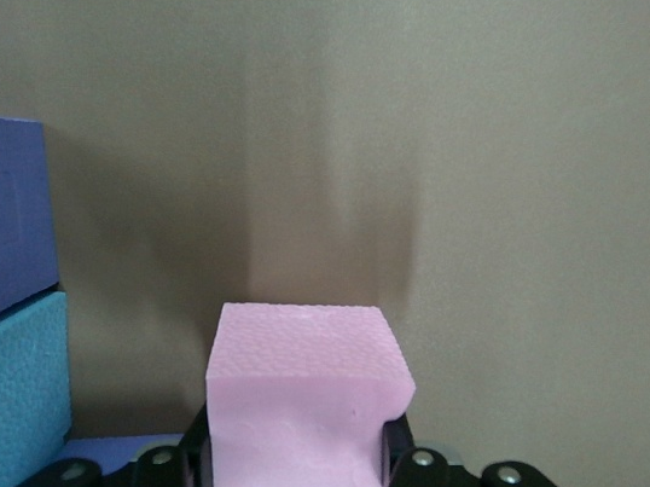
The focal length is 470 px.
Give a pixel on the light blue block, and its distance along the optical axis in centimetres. (4, 398), 14.6 cm
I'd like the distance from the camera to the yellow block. Not found.
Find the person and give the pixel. Not found.
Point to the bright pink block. (301, 375)
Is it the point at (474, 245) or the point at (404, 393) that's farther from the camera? The point at (474, 245).
